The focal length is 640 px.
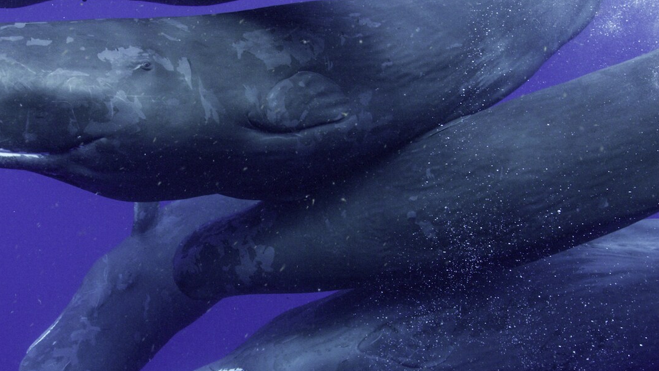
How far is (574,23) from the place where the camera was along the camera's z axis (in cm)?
461

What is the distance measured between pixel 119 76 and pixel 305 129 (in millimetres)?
912

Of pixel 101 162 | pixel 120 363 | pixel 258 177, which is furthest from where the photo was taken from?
pixel 120 363

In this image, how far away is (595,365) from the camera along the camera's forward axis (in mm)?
4270

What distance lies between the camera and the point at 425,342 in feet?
13.1

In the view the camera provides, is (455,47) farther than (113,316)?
No

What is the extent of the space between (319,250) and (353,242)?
0.20 metres

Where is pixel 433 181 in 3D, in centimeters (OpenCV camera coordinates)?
(53, -2, 342)

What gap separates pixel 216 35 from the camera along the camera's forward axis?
2921 millimetres

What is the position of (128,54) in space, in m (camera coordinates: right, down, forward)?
(-0.84, -0.55, 2.62)

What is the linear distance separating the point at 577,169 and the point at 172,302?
3.71m

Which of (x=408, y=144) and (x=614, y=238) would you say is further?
(x=614, y=238)

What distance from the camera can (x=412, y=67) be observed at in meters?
3.40

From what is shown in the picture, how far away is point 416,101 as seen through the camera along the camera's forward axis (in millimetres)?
3439

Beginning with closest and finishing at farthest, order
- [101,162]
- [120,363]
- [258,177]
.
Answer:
[101,162]
[258,177]
[120,363]

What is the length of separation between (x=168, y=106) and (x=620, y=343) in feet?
10.6

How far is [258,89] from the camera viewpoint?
9.42 feet

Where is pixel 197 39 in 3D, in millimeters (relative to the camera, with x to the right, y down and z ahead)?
(-598, -656, 2864)

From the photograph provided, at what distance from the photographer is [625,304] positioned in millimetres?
4174

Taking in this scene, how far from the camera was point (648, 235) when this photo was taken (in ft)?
15.0

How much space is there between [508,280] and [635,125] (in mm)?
1258

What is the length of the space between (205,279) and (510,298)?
1.90 metres

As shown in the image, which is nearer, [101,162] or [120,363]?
[101,162]
